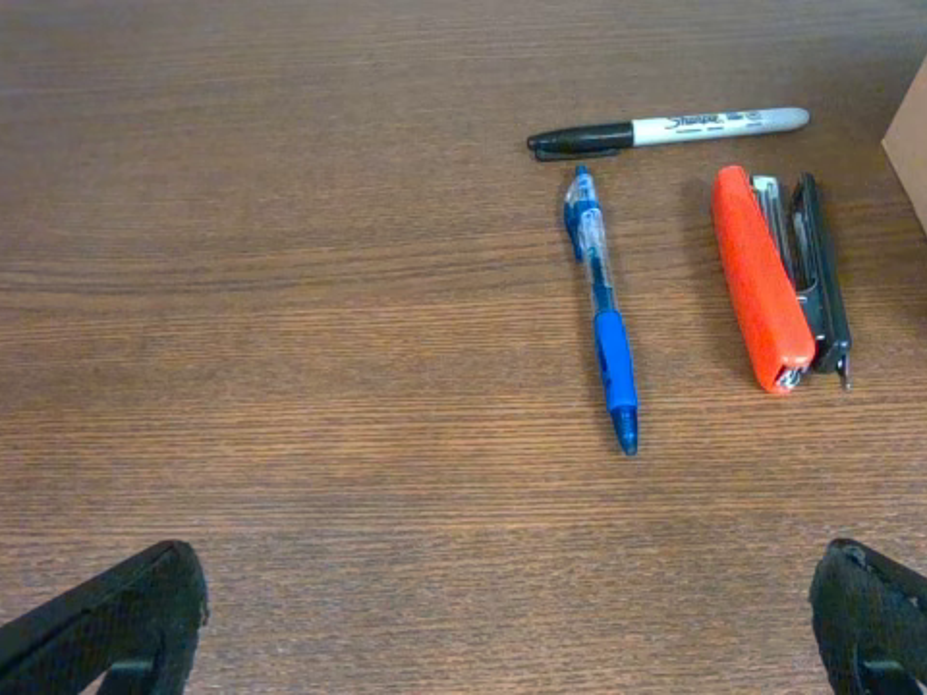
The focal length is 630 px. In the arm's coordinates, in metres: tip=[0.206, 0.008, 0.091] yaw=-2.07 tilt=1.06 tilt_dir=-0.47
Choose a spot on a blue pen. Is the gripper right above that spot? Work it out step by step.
Blue pen: pixel (584, 219)
Going straight down, the gripper lands at: (533, 670)
Offset right in the picture ≈ 0.025 m
Offset up in the picture ≈ 0.174 m
Picture right, in the arm's axes = (cos(yaw), sin(yaw)) = (cos(-2.07), sin(-2.07)) = (-0.479, -0.878)
Picture up, in the arm's axes = (-sin(yaw), cos(yaw)) = (0.878, -0.479)
Move = offset right × picture right + offset up × picture up = 0.025 × (-0.479, -0.878) + 0.174 × (0.878, -0.479) = (0.141, -0.105) m
Goal = tip + move = (0.206, 0.008) + (0.141, -0.105) = (0.347, -0.097) m
Length of the move = √(0.141² + (-0.105)²) = 0.176 m
Lined up (within 0.02 m)? 0.176 ≥ 0.02, so no
